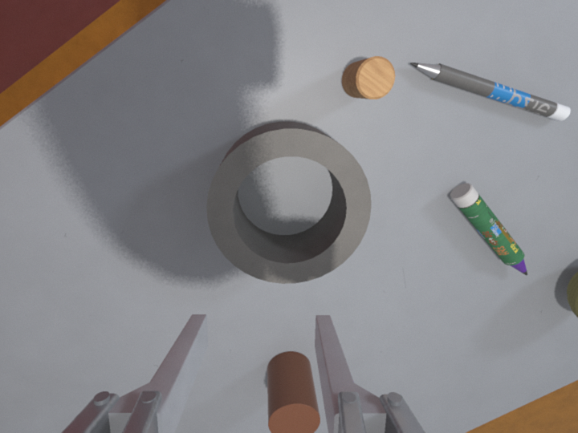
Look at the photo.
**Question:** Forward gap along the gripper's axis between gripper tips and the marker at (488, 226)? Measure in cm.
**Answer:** 10.6

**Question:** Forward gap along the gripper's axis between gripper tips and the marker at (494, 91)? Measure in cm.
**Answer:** 9.5

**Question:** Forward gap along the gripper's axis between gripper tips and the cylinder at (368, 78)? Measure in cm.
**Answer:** 5.8

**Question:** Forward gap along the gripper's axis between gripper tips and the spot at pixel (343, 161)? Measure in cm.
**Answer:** 5.9

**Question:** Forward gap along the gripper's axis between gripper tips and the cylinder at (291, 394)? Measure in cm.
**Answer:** 8.7

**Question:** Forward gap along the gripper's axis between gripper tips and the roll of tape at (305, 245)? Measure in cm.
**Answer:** 9.0

